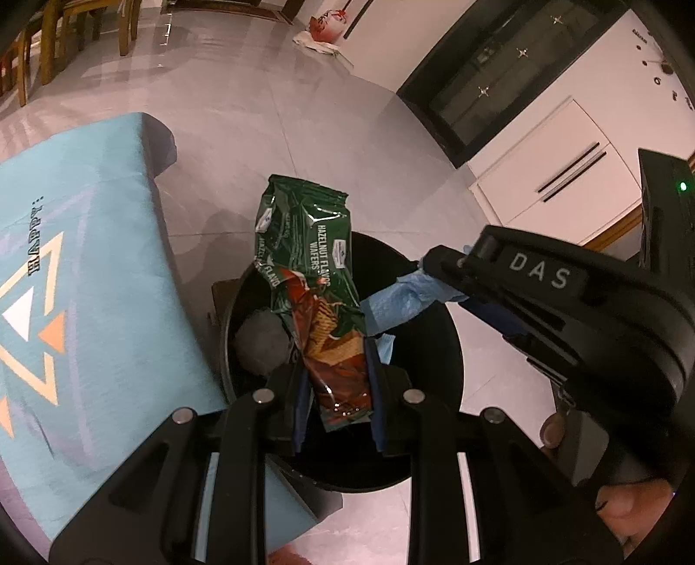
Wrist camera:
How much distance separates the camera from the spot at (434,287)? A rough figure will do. The camera sees the spot at (434,287) at a depth of 15 centimeters.
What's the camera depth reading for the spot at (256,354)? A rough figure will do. Measured from the camera, the spot at (256,354) is 27 centimeters away.
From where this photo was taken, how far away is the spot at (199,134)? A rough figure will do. The distance from the camera to the spot at (199,134) is 65 centimeters.
